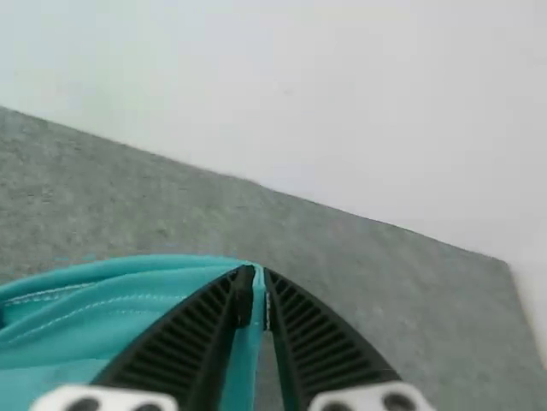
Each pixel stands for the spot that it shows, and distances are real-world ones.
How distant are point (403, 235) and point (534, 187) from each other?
0.154 metres

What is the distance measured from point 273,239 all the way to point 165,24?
0.748 feet

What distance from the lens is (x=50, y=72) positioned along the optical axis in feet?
1.206

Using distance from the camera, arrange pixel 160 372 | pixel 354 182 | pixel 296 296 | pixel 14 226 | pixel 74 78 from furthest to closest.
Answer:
pixel 354 182
pixel 74 78
pixel 14 226
pixel 296 296
pixel 160 372

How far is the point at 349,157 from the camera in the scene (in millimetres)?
429

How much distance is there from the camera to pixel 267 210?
1.432ft

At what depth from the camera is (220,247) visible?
38.6cm

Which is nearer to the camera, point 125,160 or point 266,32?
point 266,32

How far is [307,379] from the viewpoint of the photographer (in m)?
0.084

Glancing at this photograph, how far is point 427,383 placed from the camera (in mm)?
394

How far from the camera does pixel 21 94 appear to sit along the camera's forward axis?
38.6cm

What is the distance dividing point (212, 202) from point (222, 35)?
0.166 metres

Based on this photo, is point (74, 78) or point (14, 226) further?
point (74, 78)

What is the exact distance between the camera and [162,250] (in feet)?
1.188

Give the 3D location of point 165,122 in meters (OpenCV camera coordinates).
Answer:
(-0.122, -0.088, 0.406)

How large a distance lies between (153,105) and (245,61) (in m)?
0.110

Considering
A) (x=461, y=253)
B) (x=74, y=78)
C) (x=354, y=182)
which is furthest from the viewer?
(x=461, y=253)

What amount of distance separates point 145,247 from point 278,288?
26.7cm

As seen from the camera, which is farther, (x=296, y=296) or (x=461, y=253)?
(x=461, y=253)

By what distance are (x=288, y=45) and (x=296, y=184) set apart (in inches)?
6.81

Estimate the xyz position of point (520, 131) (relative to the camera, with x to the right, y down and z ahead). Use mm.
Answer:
(234, -73, 380)

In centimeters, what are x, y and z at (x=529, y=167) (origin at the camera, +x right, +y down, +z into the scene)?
(26.5, -4.1, 41.3)

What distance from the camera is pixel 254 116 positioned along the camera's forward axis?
39.6 cm
